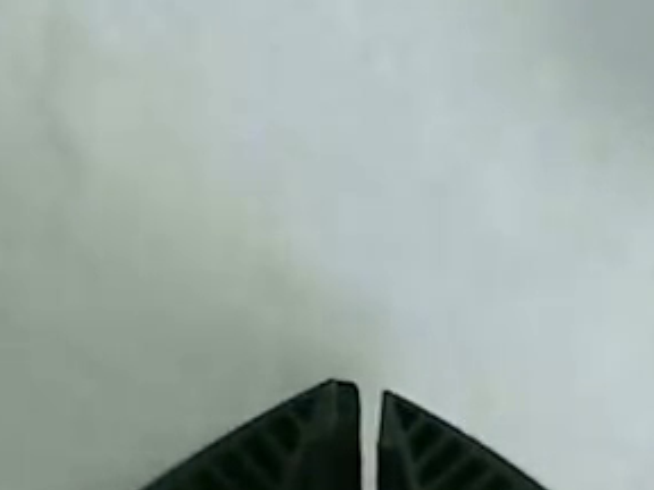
(1) Depth comparison between the spot at pixel x=51, y=246 and the spot at pixel x=280, y=416: which is farther?
Solution: the spot at pixel x=51, y=246
(2) Please report the distance between the lens and the spot at pixel x=296, y=98.
Solution: 0.142 m
(3) please estimate depth for the spot at pixel x=144, y=450
Solution: 0.137 m
(4) How far into the scene is the spot at pixel x=527, y=311, counting from the camera?
Solution: 0.139 m
